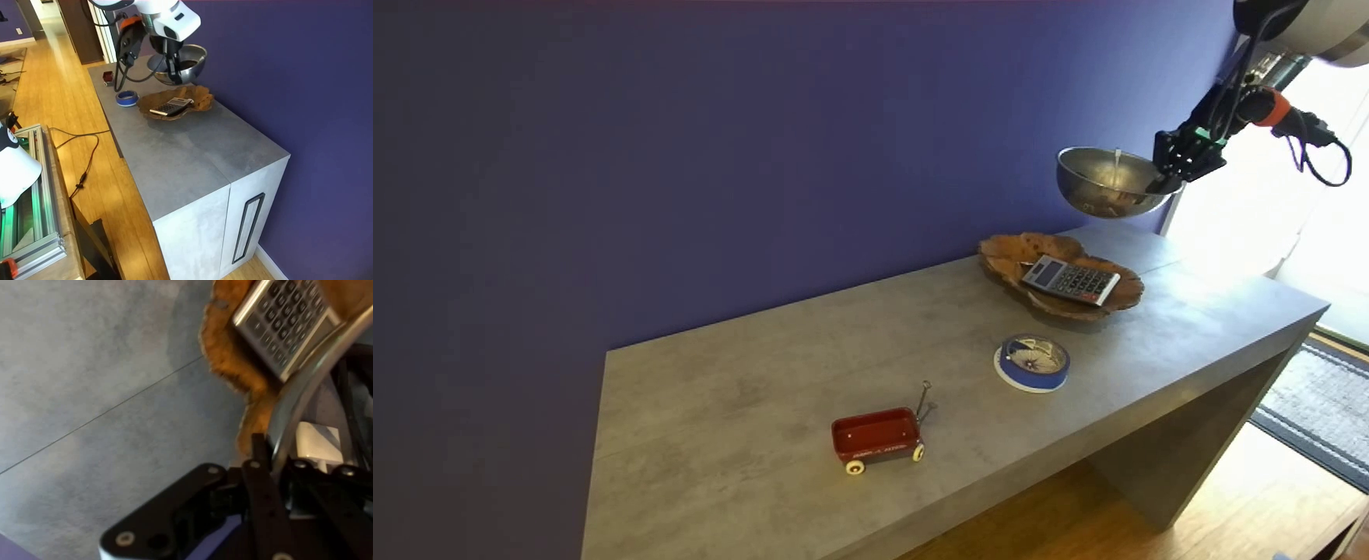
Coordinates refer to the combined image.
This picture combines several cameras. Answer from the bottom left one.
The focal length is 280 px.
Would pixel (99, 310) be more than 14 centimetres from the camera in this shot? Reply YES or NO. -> YES
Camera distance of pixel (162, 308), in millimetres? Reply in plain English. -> Pixel (162, 308) sits 292 millimetres from the camera.
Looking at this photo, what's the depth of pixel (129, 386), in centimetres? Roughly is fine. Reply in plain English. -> Along the camera's viewing axis, pixel (129, 386) is 32 centimetres out.
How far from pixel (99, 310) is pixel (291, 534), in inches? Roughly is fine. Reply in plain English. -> The real-world distance between pixel (291, 534) and pixel (99, 310) is approximately 10 inches.
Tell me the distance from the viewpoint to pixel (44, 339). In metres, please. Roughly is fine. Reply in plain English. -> The distance between the lens and pixel (44, 339) is 0.28 metres.
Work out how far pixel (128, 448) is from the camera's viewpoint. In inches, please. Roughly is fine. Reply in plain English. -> Pixel (128, 448) sits 14 inches from the camera.
